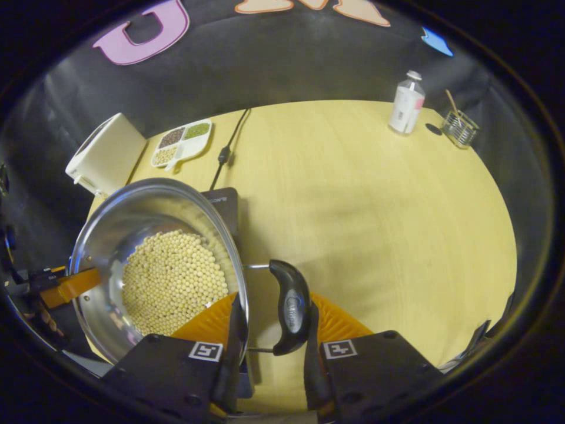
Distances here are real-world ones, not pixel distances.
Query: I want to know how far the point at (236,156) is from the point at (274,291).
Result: approx. 291 mm
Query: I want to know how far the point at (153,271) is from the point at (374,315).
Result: approx. 306 mm
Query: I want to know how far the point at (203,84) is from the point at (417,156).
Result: approx. 529 mm
